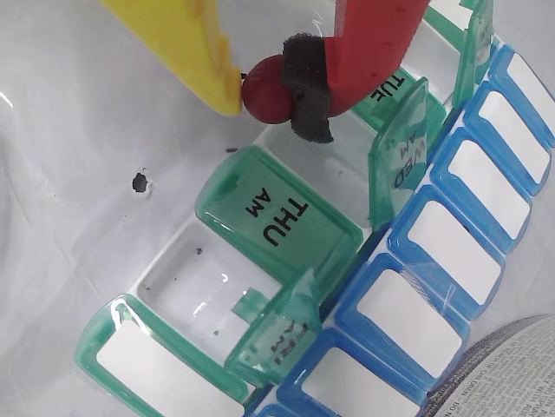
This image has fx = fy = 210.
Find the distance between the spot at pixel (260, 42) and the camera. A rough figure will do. ~199 mm
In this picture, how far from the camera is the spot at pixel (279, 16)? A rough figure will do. ~192 mm
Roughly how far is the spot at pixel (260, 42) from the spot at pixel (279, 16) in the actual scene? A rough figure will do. ~26 mm
